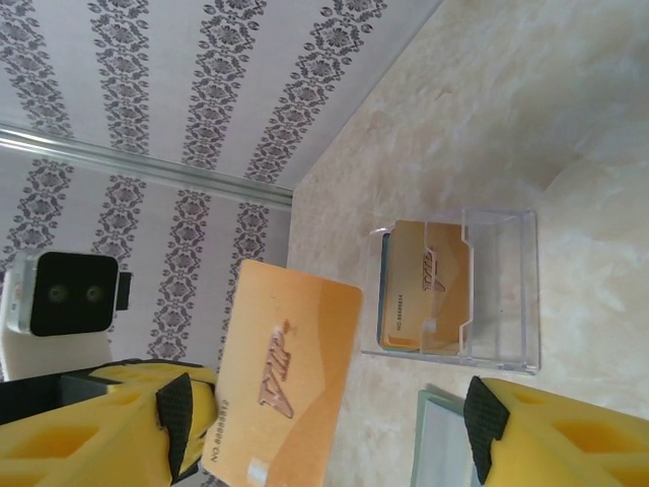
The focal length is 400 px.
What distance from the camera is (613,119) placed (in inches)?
8.88

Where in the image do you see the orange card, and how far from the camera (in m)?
(284, 386), 0.143 m

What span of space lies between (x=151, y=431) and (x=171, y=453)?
13 mm

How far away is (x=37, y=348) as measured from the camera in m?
0.193

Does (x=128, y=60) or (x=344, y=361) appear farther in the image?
(x=128, y=60)

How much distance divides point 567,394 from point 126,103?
728 millimetres

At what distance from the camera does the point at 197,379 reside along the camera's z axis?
0.535ft

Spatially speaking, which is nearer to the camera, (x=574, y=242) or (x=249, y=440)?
(x=249, y=440)

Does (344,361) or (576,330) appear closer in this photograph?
(344,361)

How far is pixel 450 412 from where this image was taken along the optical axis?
1.006 ft

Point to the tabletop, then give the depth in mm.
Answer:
(568, 101), 255 mm

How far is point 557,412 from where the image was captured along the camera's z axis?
0.071 meters

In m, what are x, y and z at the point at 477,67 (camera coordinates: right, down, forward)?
(0.134, -0.159, 0.349)

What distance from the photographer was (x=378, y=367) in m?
0.418

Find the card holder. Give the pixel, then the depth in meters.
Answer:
[502,294], 0.280 meters

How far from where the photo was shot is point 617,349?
0.666ft

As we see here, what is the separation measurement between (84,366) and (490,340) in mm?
255

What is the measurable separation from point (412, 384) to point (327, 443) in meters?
0.245

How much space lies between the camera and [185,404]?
0.092 meters

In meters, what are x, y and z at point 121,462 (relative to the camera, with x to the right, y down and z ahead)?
(-0.034, 0.036, 0.065)
